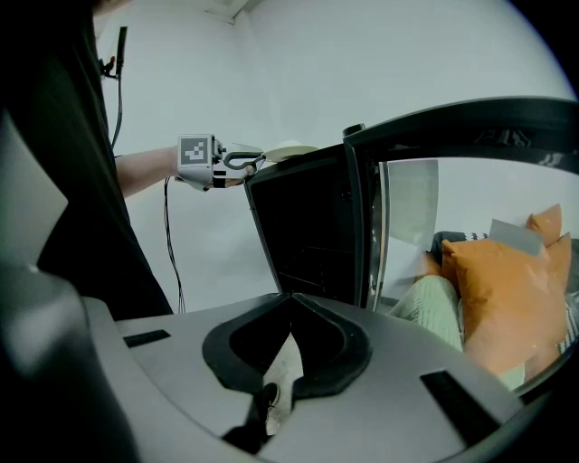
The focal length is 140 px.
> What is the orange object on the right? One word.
Cushion
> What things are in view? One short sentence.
A person's arm with a marked gripper device, a black open-fronted object, cushions, cables and a pale wall are in view.
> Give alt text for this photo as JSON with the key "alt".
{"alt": "Wide-angle gripper view of a person reaching toward a dark object in a pale-walled room"}
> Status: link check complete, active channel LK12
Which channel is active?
Channel LK12 is active.
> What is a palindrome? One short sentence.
A palindrome is a word or phrase that reads the same forwards and backwards.
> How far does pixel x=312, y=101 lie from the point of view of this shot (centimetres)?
58.4 cm.
